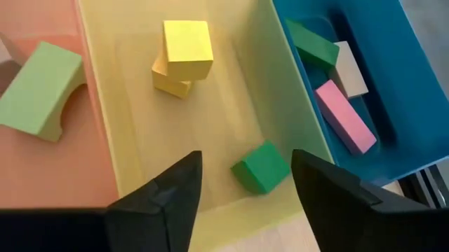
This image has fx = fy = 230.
Operator: For a 3 cm opening, is the green cube at (261, 165) narrow enough?
Robot: No.
Operator: Find the distance between the light green arch at (42, 87) and the camera. Give it in cm. Tell me briefly.
Robot: Maybe 14.6 cm.
Operator: What distance separates the teal bin at (393, 91) from the camera (cm)? Tell me briefly.
Robot: Depth: 21.9 cm.
